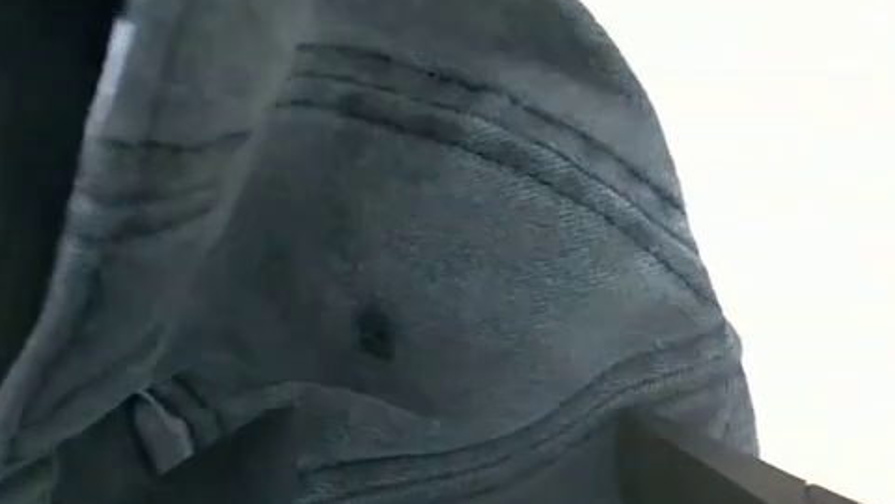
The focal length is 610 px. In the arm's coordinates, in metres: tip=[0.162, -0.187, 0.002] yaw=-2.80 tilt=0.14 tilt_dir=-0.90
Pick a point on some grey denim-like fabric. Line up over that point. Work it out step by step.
Grey denim-like fabric: at (379, 249)
Where the gripper would land: (463, 434)
Gap right in the image ≈ -0.015 m
Gap up in the image ≈ 0.034 m
Image right, in the arm's axes = (cos(yaw), sin(yaw)) = (cos(-2.80), sin(-2.80)) = (-0.942, -0.335)
Image up, in the arm's axes = (-sin(yaw), cos(yaw)) = (0.335, -0.942)
Move = gap right · image right + gap up · image up = -0.015 · (-0.942, -0.335) + 0.034 · (0.335, -0.942) = (0.026, -0.027) m
New position = tip + move = (0.162, -0.187) + (0.026, -0.027) = (0.188, -0.214) m
Distance to move = √(0.026² + (-0.027)²) = 0.037 m
Lined up to begin with (within 0.02 m)? 0.037 ≥ 0.02, so no
